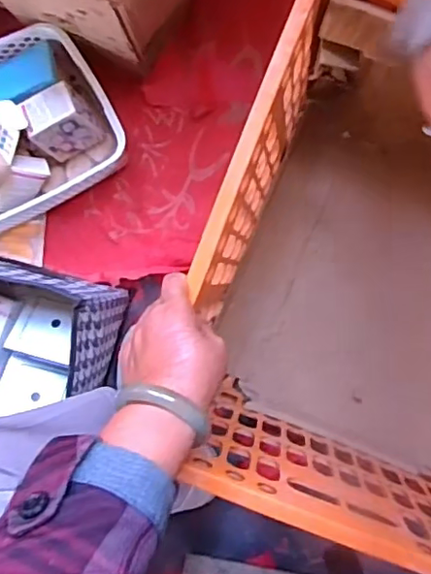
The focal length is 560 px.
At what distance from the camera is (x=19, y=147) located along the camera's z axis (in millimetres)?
705

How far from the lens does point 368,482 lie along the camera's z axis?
581mm

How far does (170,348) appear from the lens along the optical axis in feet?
1.41

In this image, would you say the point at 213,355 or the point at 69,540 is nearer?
the point at 69,540

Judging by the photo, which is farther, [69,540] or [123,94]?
[123,94]

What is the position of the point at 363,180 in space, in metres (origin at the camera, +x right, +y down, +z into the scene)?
(0.203, -0.145, 0.716)

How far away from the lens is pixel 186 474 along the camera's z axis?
0.47 m

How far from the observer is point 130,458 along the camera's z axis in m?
0.38

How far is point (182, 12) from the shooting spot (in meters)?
0.73

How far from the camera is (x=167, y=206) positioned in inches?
29.49

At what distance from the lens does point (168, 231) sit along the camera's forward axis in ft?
2.44

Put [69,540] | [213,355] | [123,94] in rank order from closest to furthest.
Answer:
[69,540] → [213,355] → [123,94]

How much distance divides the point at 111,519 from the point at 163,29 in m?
0.61

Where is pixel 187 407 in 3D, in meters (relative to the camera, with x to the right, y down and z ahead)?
(-0.015, 0.085, 0.416)

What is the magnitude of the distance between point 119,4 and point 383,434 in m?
0.60

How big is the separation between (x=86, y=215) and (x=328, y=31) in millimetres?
418

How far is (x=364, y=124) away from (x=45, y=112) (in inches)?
15.46

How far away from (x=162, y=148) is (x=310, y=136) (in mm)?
198

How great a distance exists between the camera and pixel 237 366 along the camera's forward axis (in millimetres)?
743

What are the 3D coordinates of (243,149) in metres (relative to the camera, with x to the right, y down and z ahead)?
(0.027, -0.117, 0.461)

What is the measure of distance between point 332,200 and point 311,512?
15.64 inches

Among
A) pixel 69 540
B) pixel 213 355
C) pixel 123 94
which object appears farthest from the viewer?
pixel 123 94
